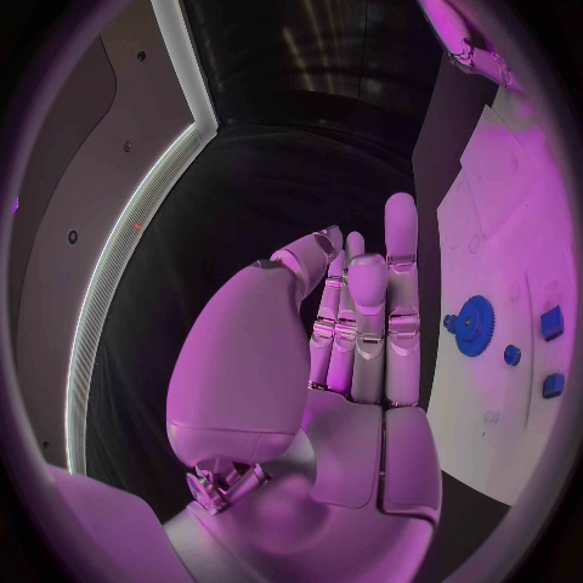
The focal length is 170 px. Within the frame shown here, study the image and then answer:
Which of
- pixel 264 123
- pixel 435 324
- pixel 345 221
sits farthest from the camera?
pixel 264 123

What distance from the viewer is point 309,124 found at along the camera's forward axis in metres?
0.95

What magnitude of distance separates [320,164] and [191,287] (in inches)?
32.35

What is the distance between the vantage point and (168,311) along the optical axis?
674 mm

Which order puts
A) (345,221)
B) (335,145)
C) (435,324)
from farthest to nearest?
(335,145) > (345,221) > (435,324)

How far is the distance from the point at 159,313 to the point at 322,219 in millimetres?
872

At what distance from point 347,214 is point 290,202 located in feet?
0.87

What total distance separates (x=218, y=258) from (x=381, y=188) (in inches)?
32.70

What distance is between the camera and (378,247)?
60.7 cm

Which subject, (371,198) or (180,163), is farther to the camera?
(180,163)

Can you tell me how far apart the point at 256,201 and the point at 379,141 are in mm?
873

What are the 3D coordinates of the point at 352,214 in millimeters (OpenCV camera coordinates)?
(254, -274, 668)

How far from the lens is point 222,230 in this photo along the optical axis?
2.476 feet

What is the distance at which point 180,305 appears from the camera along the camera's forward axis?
674 millimetres

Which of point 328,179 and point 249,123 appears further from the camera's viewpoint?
point 249,123

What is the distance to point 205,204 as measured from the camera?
836 millimetres

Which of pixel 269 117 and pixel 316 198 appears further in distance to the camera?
pixel 269 117

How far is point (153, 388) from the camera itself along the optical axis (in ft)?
1.89

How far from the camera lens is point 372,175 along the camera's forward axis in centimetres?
72.4

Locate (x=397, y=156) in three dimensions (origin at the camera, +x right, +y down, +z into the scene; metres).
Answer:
(0.626, -0.666, 0.763)

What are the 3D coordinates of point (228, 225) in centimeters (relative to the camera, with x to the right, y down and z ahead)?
(-32.2, -26.7, 75.6)

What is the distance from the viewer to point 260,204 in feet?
2.50

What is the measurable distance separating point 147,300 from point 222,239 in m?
0.53
